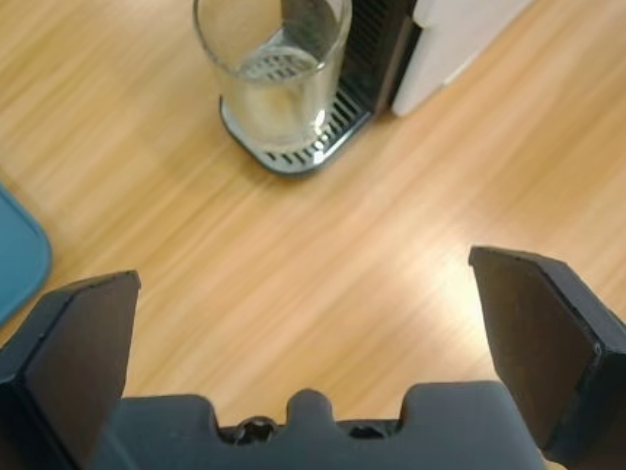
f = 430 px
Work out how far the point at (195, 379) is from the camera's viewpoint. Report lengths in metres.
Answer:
0.278
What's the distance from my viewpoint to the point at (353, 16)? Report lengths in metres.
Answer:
0.243
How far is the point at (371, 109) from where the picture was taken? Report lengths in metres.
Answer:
0.294
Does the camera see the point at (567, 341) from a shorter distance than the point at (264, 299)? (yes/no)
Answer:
yes
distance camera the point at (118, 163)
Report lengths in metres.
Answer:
0.311
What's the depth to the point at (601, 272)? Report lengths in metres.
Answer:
0.300
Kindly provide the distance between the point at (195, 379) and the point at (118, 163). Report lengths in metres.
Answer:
0.159
